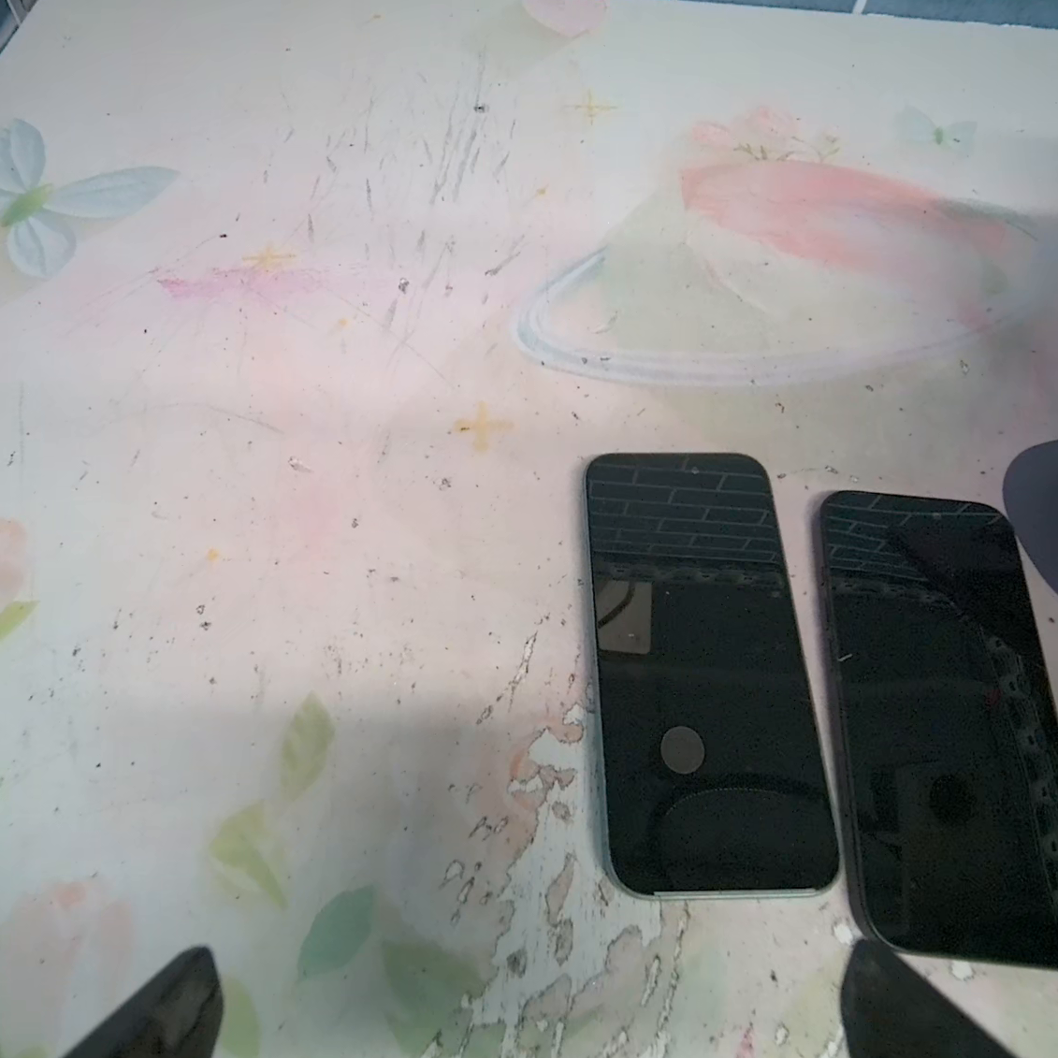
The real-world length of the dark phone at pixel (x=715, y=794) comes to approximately 5.7 inches.
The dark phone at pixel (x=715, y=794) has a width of 2.8 inches.
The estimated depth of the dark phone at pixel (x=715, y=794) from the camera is 7.8 inches.
